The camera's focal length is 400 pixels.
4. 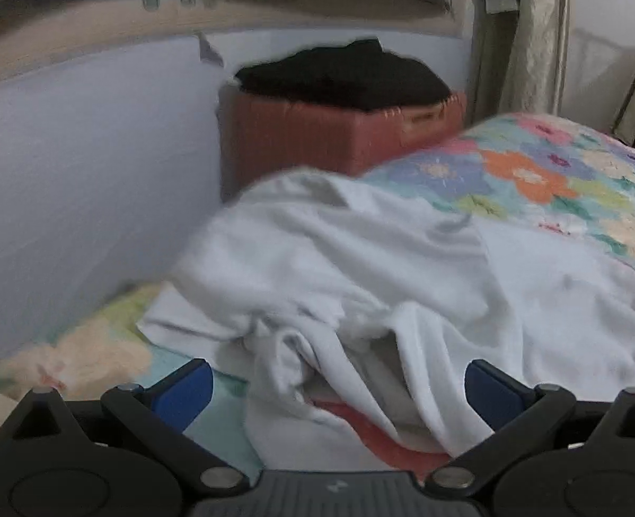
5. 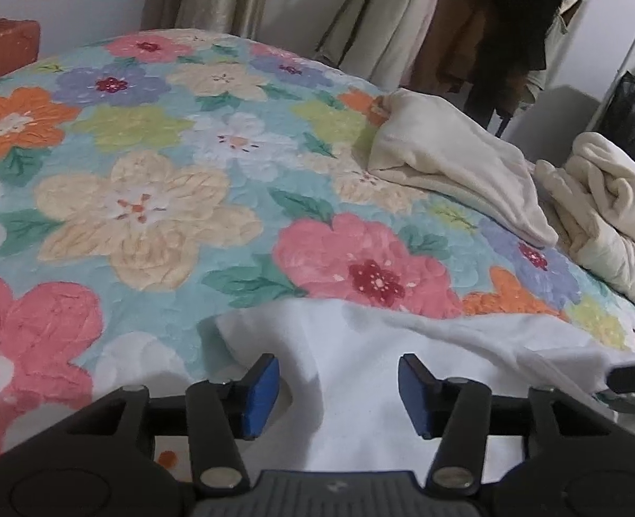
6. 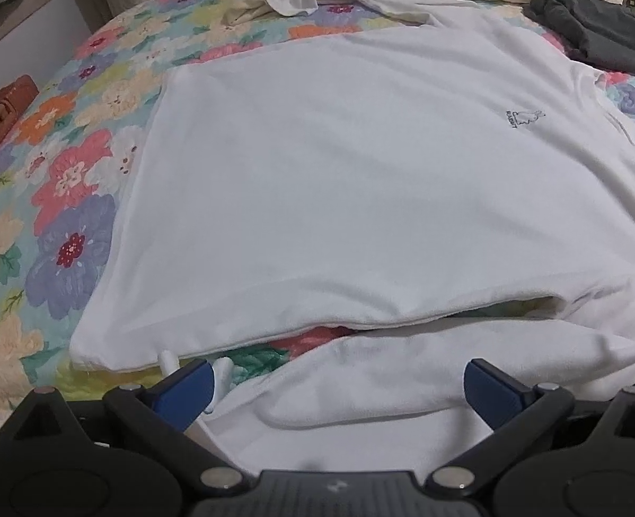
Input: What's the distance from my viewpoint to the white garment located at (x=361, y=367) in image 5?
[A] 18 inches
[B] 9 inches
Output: [B]
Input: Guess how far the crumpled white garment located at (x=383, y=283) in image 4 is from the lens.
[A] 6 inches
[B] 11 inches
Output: [B]
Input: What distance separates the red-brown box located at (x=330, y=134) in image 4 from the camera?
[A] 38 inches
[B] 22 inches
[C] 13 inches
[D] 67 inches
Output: [B]
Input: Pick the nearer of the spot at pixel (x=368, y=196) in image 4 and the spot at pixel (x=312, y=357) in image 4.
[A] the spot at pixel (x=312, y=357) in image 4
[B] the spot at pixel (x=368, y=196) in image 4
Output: [A]
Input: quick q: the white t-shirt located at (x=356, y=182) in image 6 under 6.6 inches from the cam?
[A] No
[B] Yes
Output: [A]
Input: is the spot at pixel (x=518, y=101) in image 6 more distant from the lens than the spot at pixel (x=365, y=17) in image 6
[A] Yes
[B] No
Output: [B]
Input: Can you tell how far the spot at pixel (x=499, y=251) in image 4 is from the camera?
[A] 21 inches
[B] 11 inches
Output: [B]
